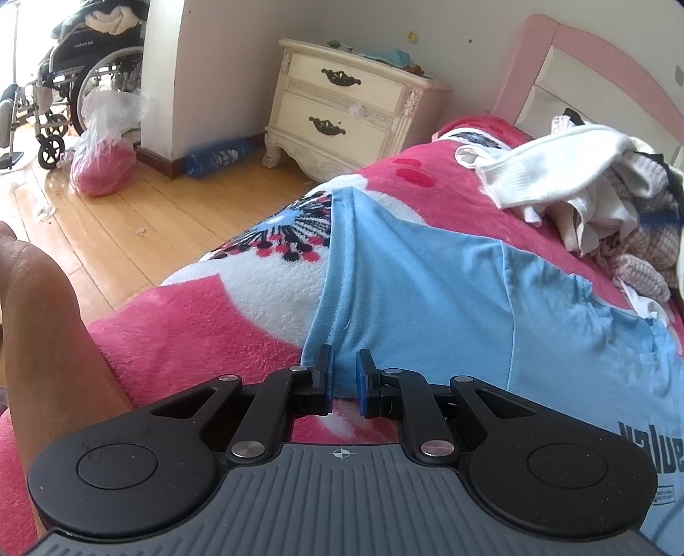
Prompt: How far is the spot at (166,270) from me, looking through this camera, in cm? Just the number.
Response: 76.6

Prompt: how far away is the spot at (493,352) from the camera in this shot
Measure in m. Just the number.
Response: 0.184

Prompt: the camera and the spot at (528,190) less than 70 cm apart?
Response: yes

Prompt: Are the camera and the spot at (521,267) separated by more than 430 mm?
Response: no

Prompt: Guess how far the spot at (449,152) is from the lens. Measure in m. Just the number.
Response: 0.466

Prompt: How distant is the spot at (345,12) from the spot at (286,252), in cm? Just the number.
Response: 147.5

